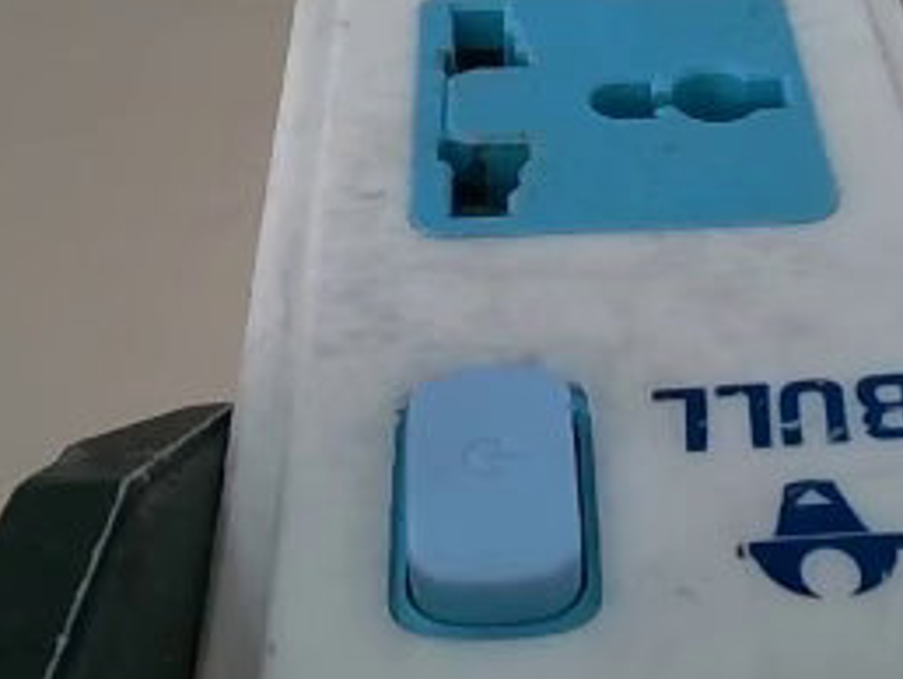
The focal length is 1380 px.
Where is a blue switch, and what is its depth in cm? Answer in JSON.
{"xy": [495, 439], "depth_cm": 8.3}
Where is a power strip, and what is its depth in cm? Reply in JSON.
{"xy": [666, 607], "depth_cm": 7.8}
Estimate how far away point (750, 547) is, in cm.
8.1
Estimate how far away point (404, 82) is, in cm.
11.2
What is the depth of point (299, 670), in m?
0.076
